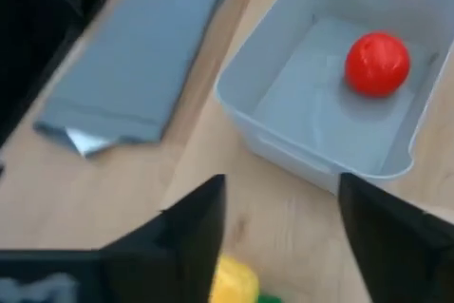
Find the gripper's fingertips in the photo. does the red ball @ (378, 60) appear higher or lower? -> higher
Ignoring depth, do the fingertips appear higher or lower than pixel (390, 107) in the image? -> lower
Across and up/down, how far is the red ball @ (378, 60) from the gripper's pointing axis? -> right by 89 mm / up by 23 mm
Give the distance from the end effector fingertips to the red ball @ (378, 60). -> 182 mm
